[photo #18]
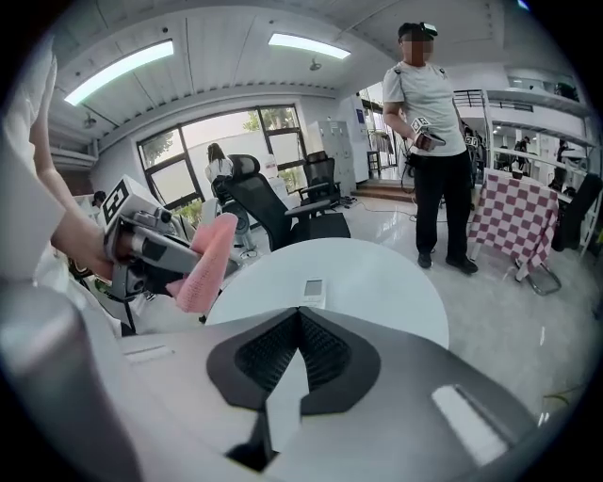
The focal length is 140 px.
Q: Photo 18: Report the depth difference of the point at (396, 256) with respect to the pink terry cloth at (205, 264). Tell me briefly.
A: 7.9 inches more distance.
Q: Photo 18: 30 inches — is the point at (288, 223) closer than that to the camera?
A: No.
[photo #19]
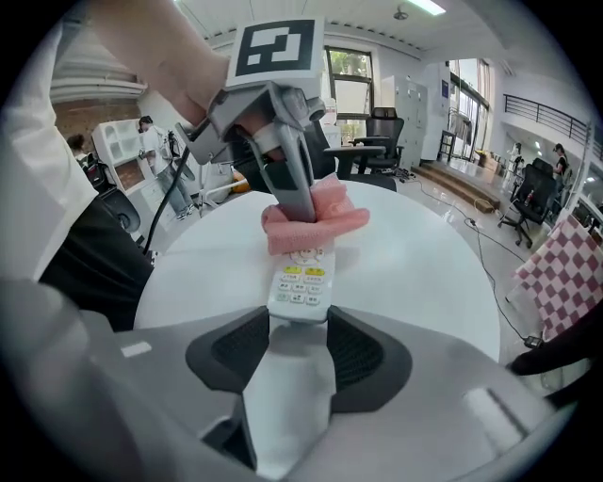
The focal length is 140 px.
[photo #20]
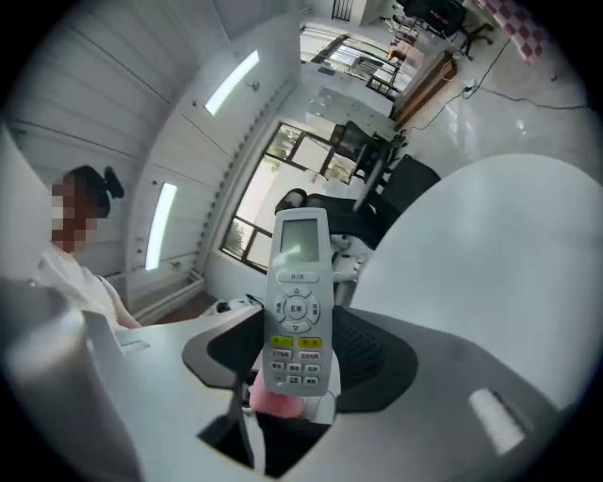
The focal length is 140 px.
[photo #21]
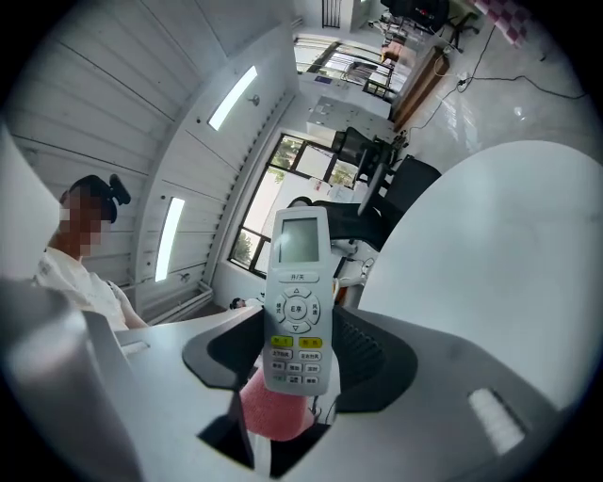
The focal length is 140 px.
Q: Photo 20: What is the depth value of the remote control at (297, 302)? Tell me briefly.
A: Depth: 3.7 inches.
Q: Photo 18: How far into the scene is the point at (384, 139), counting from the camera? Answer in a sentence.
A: I'd say 156.1 inches.
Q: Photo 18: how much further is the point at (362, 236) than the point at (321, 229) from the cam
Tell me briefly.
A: Close to 26.4 inches.
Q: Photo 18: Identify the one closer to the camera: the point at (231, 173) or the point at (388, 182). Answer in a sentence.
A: The point at (231, 173) is the nearer one.
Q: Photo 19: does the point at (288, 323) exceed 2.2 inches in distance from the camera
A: Yes.
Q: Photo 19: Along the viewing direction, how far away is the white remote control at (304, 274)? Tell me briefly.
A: 4.5 inches, roughly.
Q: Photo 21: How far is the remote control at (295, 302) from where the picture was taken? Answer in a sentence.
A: The depth is 3.7 inches.
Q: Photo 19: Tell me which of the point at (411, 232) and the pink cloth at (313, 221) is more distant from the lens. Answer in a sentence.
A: The point at (411, 232) is deeper.
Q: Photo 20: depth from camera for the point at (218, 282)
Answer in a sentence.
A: It's roughly 130.9 inches from the lens.
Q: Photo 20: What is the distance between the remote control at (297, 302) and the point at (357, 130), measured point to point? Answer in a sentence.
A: It's about 88.5 inches.
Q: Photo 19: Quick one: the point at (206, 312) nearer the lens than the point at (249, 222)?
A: Yes.
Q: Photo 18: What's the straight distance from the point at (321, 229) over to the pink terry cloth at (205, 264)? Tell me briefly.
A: About 39.7 inches apart.
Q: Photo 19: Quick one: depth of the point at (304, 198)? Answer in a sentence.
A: Its depth is about 4.9 inches.
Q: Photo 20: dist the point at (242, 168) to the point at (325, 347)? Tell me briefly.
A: approx 142.5 inches
